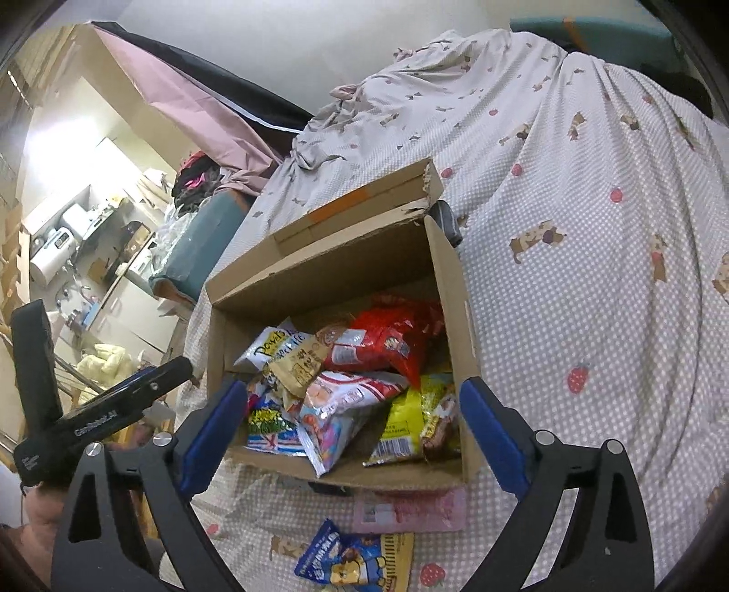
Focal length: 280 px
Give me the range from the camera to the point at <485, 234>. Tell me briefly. Somewhere near 31.4 centimetres.
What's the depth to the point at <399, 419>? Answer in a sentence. I'd estimate 20.3 centimetres.
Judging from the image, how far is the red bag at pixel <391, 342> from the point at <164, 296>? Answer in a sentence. It comes to 55.1 centimetres.
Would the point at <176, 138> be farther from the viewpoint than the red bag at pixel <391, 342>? yes
